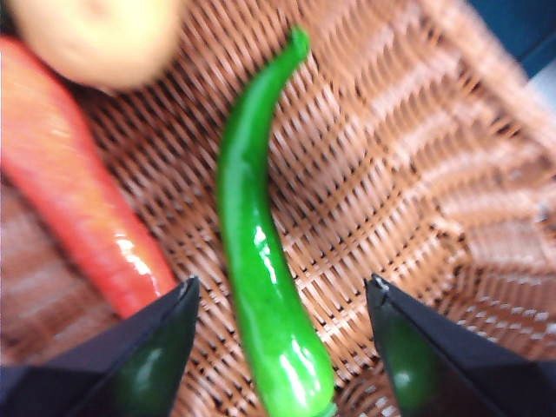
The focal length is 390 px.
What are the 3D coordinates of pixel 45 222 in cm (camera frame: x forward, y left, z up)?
(15.5, 9.3, -0.5)

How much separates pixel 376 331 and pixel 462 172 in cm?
8.0

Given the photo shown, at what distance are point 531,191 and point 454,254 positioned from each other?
0.159ft

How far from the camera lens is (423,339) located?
0.090 m

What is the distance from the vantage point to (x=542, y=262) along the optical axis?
0.156 meters

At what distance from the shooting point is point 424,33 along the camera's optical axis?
14.1cm

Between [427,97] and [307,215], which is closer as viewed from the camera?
[427,97]

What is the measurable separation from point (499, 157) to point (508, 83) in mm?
27

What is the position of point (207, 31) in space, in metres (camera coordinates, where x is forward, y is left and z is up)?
(0.180, 0.035, 0.081)

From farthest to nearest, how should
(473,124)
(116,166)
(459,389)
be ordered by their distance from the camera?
1. (116,166)
2. (473,124)
3. (459,389)

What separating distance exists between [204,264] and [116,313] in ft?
0.130

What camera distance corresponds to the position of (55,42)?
0.441 feet

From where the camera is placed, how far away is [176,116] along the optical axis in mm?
178

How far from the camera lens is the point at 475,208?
0.167 m

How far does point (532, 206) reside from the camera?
148 mm

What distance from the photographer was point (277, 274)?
15.2 centimetres

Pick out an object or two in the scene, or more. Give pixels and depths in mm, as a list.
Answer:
- red-orange vegetable (77,191): 147 mm
- pepper (260,253): 151 mm
- basket (409,148): 172 mm

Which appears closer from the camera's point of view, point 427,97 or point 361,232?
point 427,97
